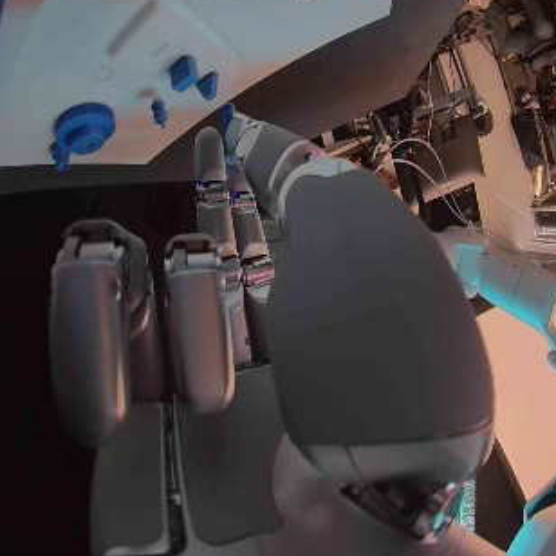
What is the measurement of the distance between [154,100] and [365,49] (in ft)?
0.913

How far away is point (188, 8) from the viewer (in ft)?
0.375

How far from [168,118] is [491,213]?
3475 mm

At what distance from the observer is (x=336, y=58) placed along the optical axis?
262 millimetres

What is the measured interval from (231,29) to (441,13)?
11.31 inches

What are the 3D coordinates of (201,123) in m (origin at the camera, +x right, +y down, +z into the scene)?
(-0.111, -0.168, 0.302)

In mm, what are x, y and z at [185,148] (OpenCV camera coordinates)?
(-159, -167, 367)

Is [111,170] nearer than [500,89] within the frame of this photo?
Yes

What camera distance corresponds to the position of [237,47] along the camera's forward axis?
17.3cm

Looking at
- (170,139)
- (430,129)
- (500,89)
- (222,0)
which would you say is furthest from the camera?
(500,89)

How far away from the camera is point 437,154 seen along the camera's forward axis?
1.240 meters

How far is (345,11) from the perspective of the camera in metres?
0.167

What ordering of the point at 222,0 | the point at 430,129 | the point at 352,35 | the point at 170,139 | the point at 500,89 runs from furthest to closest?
the point at 500,89 > the point at 430,129 > the point at 170,139 > the point at 352,35 > the point at 222,0

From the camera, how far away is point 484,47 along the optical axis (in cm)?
161.3

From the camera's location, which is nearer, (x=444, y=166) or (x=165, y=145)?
(x=165, y=145)

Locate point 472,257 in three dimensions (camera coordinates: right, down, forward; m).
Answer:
(0.372, -0.016, 0.378)

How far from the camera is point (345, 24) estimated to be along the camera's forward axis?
18.8 centimetres

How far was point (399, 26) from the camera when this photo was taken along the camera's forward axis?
215 mm

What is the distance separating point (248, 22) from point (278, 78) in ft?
0.437

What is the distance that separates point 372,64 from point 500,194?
321.6 cm

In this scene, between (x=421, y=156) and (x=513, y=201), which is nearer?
(x=421, y=156)

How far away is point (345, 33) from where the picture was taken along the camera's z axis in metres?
0.206

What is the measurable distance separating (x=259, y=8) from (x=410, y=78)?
1.530 feet
